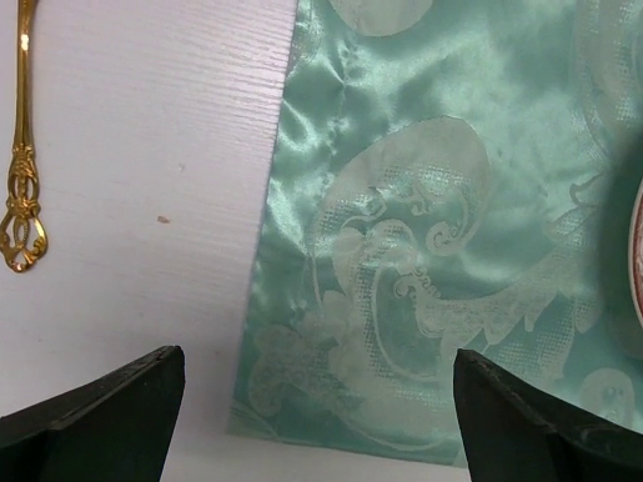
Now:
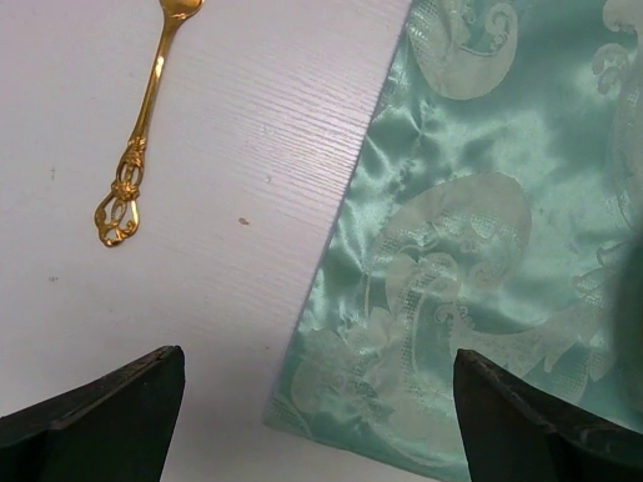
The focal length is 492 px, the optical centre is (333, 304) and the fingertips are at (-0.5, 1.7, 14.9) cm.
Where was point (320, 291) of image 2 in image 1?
[262, 283]
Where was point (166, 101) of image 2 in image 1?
[44, 95]
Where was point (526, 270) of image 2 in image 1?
[490, 223]
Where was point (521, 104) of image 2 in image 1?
[459, 28]
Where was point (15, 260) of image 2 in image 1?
out of view
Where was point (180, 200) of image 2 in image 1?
[87, 207]
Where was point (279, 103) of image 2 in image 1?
[175, 75]
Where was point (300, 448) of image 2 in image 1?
[268, 451]
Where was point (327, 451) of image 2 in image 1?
[298, 450]
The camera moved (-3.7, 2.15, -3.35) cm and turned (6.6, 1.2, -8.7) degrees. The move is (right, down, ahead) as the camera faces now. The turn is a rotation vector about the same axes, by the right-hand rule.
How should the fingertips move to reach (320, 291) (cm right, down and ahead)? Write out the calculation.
Match in image 1: (262, 283)
Lens distortion: small
Corrected for the turn = (262, 283) rotated by (-6.6, -1.2, 8.7) degrees = (251, 328)
Shift in x = 251 − 320 = -69 px
Pixels from centre = 251 − 333 = -82 px
Depth = (focal length × move right − pixels from centre × move ahead) ÷ shift = (492 × (-3.7) − (-82) × (-3.35)) ÷ (-69) = (-1820.4 − 274.7) ÷ (-69) = -2095.1 ÷ (-69) = 30.4 cm
Right of the camera = (x − centre x) × depth ÷ focal length = (320 − 333) × 30.4 ÷ 492 = -0.8 cm
Down from the camera = (y − centre y) × depth ÷ focal length = (291 − 304) × 30.4 ÷ 492 = -0.8 cm
Offset = (right, down, depth) − fingertips = (-0.8, -0.8, 30.4) − (-0.5, 1.7, 14.9) = (-0.3, -2.5, 15.5) cm
Between the fingers? no
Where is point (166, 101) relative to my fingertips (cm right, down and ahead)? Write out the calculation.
Match in image 1: (44, 95)
Lens distortion: small
Corrected for the turn = (44, 95) rotated by (-6.6, -1.2, 8.7) degrees = (73, 117)
Shift in x = 73 − 166 = -93 px
Pixels from centre = 73 − 333 = -260 px
Depth = (focal length × move right − pixels from centre × move ahead) ÷ shift = (492 × (-3.7) − (-260) × (-3.35)) ÷ (-93) = (-1820.4 − 871) ÷ (-93) = -2691.4 ÷ (-93) = 28.9 cm
Right of the camera ≈ -9.9 cm
Down from the camera ≈ -12.1 cm
Offset = (right, down, depth) − fingertips = (-9.9, -12.1, 28.9) − (-0.5, 1.7, 14.9) = (-9.4, -13.8, 14.0) cm
Between the fingers? no
